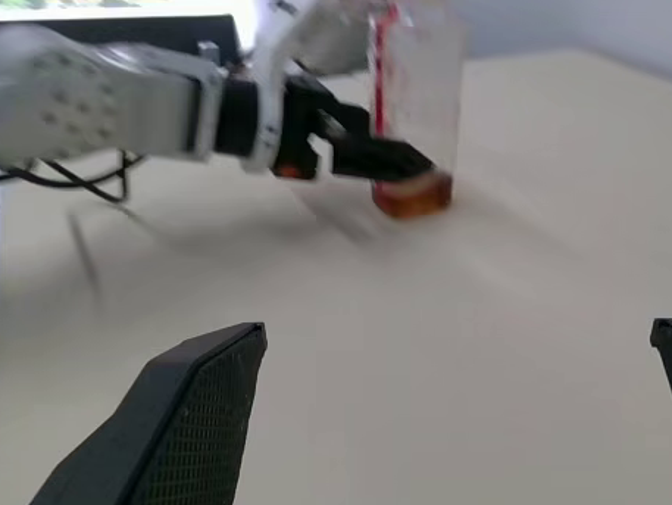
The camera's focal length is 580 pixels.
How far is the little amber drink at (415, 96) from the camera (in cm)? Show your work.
Actual span ~ 5.8 cm
Endpoints: (372, 96), (459, 96)
Apparent span = 459 - 372 = 87 px
Distance from the camera = focal length * actual span / apparent span = 580 * 5.8 / 87 = 38.7 cm
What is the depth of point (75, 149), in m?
0.327
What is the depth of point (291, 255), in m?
0.387
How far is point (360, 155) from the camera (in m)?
0.387
